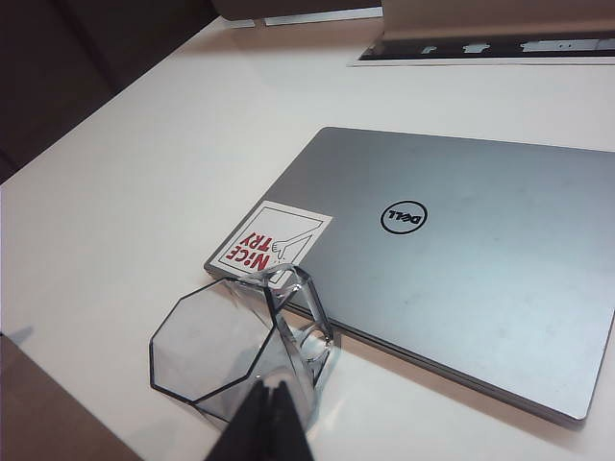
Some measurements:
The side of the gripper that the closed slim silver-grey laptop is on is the right.
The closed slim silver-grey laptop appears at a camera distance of 13.0 inches.
